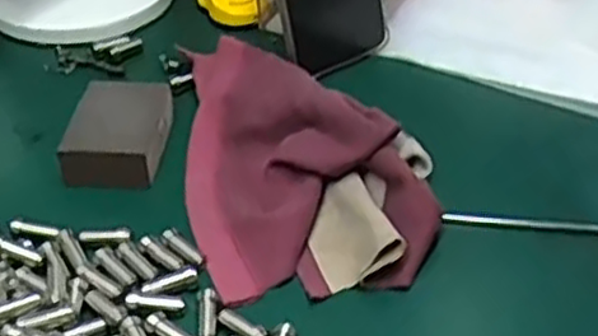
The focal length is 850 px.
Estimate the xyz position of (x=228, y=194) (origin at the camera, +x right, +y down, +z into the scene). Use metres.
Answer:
(-0.037, 0.014, 0.453)

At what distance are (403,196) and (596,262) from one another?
9.6 cm

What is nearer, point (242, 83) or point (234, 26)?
point (242, 83)

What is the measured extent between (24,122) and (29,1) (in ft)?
0.412

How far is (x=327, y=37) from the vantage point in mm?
600

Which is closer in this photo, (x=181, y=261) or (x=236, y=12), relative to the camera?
(x=181, y=261)

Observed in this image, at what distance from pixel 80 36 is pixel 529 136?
0.304 metres

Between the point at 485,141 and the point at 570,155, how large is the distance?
56 mm

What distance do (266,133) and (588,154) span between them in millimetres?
182

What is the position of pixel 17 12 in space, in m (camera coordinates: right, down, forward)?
(-0.199, -0.110, 0.604)

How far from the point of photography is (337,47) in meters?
0.600

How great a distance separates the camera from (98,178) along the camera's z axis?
1.533 ft

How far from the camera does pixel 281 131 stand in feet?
1.563

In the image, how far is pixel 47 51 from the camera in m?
0.578

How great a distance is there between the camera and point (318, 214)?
0.442 metres

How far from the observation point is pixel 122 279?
1.334 ft

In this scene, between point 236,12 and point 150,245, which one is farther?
point 236,12

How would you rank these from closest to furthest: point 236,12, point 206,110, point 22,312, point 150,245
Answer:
point 22,312
point 150,245
point 206,110
point 236,12

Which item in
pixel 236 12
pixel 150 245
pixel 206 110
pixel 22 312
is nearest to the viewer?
pixel 22 312

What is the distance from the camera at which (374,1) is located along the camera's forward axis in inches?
22.06

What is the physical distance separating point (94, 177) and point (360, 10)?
0.708 ft

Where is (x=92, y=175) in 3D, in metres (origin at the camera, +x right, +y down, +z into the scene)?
(-0.113, 0.004, 0.468)

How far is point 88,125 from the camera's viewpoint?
0.468 m
